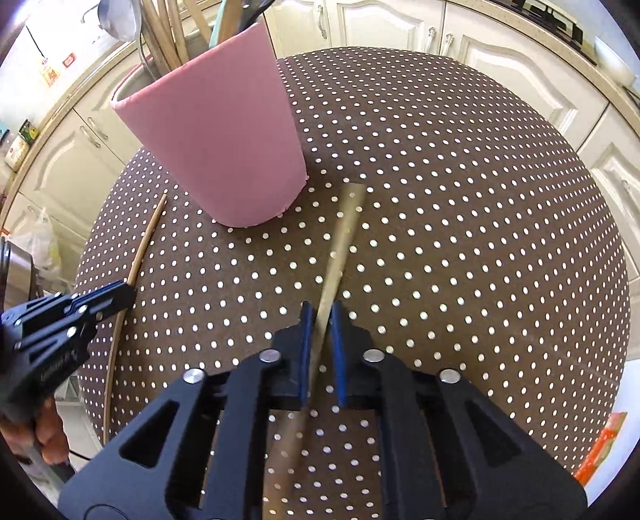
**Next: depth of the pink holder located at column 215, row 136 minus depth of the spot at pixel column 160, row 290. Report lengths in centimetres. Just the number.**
-5.2

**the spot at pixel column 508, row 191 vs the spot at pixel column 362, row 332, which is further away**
spot at pixel column 508, row 191

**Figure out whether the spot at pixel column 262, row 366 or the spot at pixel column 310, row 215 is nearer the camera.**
spot at pixel column 262, row 366

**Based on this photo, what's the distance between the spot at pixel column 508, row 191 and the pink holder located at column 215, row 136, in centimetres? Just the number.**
18.9

